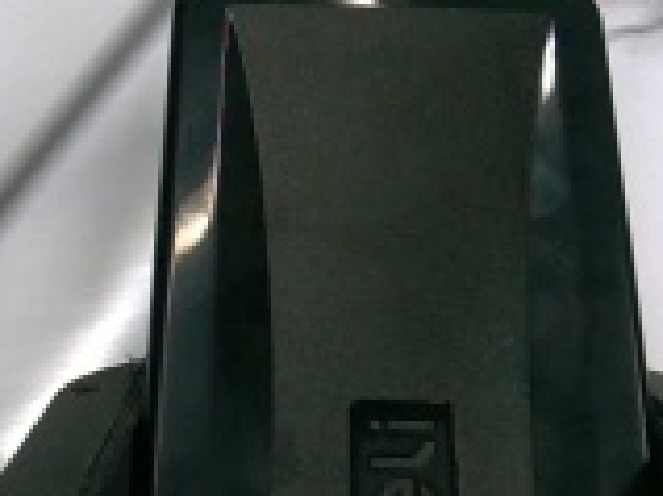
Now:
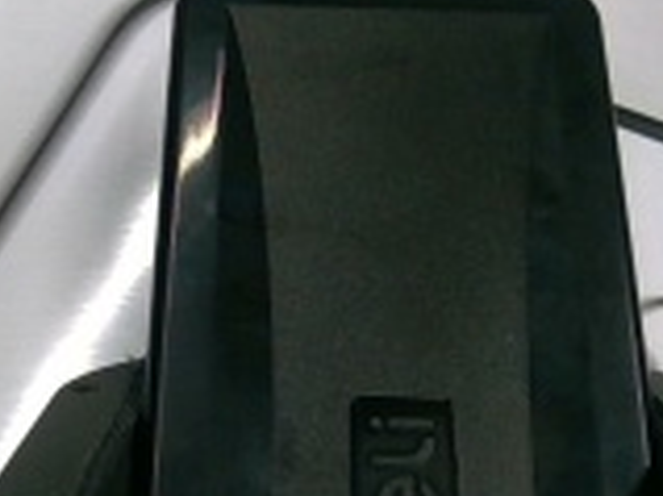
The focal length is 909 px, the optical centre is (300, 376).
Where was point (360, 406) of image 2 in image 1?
moved
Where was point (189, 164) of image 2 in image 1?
moved
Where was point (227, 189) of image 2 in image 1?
moved
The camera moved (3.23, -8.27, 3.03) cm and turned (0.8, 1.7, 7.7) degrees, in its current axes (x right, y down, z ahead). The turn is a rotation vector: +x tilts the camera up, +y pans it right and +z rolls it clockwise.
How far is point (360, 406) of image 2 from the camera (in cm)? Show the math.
Same point in image 1: it moved, so can't triangulate
Depth ≈ 8.0 cm
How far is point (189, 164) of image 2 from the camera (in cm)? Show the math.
Same point in image 1: it moved, so can't triangulate
Depth ≈ 8.8 cm
